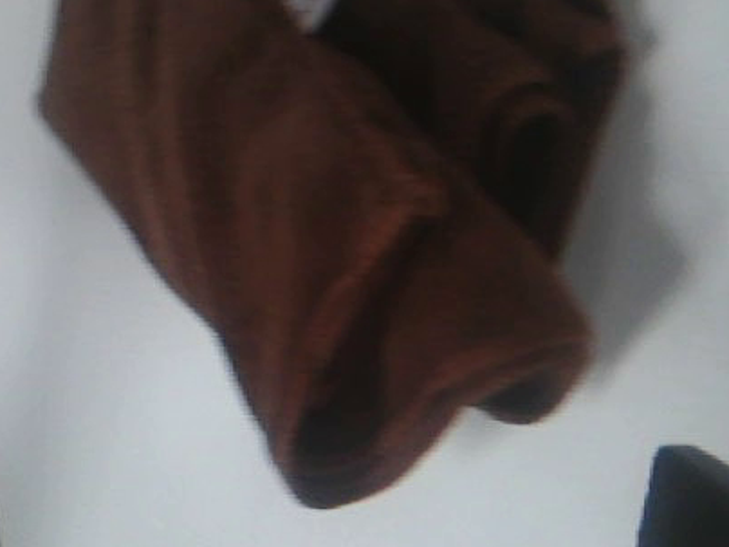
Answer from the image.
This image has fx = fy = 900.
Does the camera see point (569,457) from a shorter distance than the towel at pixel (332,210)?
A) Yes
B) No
B)

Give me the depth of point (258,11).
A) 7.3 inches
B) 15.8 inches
A)

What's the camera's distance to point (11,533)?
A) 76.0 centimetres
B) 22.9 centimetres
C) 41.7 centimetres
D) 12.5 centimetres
C)

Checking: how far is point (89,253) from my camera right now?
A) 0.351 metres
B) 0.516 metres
A)

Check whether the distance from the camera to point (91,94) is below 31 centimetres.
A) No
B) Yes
B)

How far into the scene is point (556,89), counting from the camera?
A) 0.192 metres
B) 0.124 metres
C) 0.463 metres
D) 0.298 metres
A)

